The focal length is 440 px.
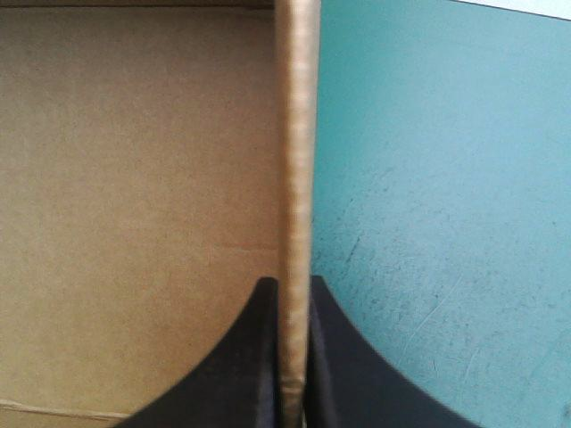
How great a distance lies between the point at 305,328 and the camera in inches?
3.55

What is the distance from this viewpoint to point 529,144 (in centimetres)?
41.2

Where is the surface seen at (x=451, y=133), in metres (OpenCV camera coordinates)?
(0.162, -0.058, 0.430)

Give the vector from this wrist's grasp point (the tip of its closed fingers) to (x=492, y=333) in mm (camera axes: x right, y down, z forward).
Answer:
(165, 80, 236)

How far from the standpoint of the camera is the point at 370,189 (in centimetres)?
42.2

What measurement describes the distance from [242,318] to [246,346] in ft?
0.036

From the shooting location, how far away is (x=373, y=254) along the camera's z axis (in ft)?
1.308

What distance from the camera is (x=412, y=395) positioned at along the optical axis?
0.226 ft

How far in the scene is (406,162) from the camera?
1.399 feet

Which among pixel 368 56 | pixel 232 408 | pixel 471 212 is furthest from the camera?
pixel 368 56

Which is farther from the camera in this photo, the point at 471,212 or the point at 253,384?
the point at 471,212

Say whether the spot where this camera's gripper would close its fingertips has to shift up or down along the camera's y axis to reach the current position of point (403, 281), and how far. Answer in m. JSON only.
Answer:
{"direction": "down", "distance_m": 0.045}

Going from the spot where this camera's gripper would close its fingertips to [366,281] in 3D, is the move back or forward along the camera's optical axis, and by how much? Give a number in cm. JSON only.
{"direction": "forward", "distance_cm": 26.8}

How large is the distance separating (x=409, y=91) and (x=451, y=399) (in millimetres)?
287

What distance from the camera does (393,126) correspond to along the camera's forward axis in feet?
1.456

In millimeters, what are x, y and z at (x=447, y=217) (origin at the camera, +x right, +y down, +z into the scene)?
(147, 22, 400)

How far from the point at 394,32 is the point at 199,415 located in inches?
19.32

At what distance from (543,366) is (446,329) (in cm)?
7.4

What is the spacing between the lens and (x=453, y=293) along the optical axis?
37.4 centimetres

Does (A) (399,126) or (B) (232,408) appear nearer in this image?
(B) (232,408)

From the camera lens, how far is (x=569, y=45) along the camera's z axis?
0.443 meters

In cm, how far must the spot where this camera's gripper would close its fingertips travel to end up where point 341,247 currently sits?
28.9

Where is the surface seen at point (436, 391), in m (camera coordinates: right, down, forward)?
(0.119, 0.156, 0.349)

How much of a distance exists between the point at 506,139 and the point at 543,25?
140 millimetres

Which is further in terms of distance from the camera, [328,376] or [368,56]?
[368,56]

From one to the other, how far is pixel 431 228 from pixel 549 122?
0.153 meters

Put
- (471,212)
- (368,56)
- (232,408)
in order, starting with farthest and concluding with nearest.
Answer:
1. (368,56)
2. (471,212)
3. (232,408)
